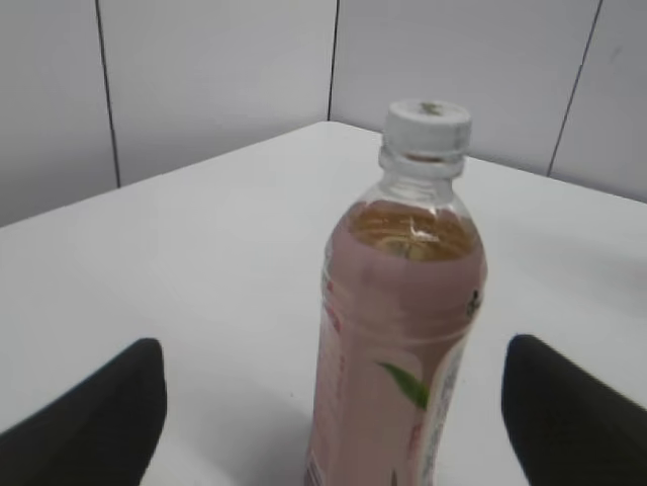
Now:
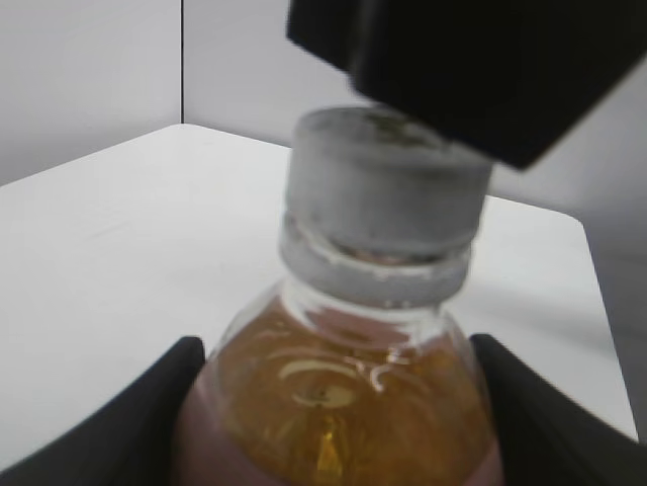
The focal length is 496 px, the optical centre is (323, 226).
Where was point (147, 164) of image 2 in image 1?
[299, 151]
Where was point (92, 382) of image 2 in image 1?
[259, 293]
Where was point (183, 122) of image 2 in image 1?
[329, 119]
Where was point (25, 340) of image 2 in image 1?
[217, 263]
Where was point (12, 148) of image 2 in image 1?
[203, 134]
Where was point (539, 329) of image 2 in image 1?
[630, 308]
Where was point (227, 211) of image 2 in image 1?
[360, 190]
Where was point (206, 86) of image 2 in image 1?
[351, 87]
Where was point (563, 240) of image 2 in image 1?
out of view
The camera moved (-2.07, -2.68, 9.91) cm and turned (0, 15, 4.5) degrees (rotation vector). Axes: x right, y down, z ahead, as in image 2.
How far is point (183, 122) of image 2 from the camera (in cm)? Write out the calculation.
Same point in image 1: (329, 119)
Lens distortion: small
Without the rotation = (329, 119) rotated by (0, -15, -4.5) degrees = (188, 120)
Parallax in x = 188 - 183 = 5 px, too small to triangulate
Depth ~ 79.5 cm
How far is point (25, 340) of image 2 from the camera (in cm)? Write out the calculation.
Same point in image 1: (217, 263)
Lens distortion: small
Without the rotation = (217, 263) rotated by (0, -15, -4.5) degrees = (73, 281)
Parallax in y = 281 - 340 = -59 px
Pixels from centre = 281 - 226 = 55 px
Depth = (focal length * move down - pixels from centre * move ahead) / parallax = (496 * (-2.68) - 55 * 9.91) / (-59) = (-1329.28 - 545.05) / (-59) = -1874.33 / (-59) = 31.8 cm
